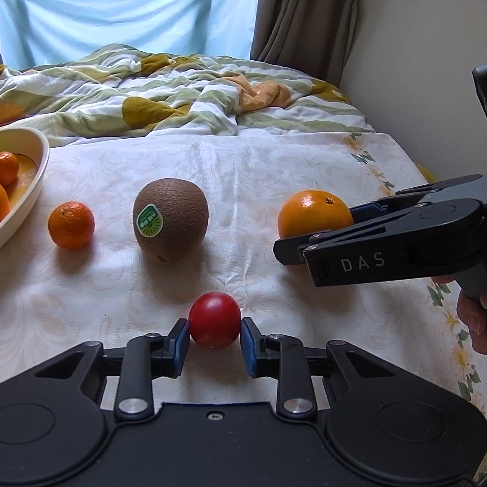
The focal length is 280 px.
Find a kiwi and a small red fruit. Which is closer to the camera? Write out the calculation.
Kiwi: at (171, 224), depth: about 16.6 cm
Small red fruit: at (214, 319), depth: about 13.6 cm
Depths: 13.6 < 16.6
Closer to the camera: small red fruit
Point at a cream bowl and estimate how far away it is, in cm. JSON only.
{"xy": [35, 180], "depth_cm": 17.7}
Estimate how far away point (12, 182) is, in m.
0.213
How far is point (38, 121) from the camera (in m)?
0.510
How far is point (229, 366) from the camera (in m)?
0.156
